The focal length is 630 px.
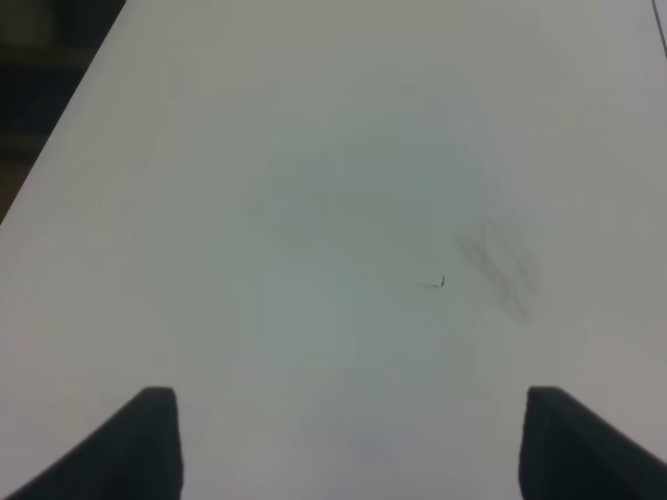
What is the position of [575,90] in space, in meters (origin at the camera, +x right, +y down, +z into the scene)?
(0.192, -0.124, 0.506)

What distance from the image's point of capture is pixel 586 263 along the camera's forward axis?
419mm

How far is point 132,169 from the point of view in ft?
1.609

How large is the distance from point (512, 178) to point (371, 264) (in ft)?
0.409

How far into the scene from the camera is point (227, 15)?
588 mm

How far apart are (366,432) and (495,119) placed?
26.5 cm

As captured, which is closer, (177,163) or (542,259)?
(542,259)

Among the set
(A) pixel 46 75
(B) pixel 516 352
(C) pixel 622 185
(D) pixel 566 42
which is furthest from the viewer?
(A) pixel 46 75

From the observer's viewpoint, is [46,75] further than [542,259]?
Yes

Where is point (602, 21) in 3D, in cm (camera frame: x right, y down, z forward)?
(23.2, -19.3, 55.0)

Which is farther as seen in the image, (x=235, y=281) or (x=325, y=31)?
(x=325, y=31)

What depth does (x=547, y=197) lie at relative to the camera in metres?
0.450

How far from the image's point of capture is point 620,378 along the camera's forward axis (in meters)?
0.376

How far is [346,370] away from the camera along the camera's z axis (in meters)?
0.389

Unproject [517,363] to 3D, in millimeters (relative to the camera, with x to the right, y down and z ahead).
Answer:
(112, 70, 384)

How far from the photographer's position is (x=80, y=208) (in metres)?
0.472

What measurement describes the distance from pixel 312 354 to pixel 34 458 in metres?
0.171

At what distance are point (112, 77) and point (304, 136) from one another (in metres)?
0.185

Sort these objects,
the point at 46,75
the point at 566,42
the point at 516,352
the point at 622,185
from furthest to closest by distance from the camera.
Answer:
the point at 46,75
the point at 566,42
the point at 622,185
the point at 516,352

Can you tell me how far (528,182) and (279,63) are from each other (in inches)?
9.26

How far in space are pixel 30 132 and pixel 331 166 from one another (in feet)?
2.586

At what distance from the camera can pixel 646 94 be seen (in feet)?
1.634

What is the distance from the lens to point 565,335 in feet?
1.287
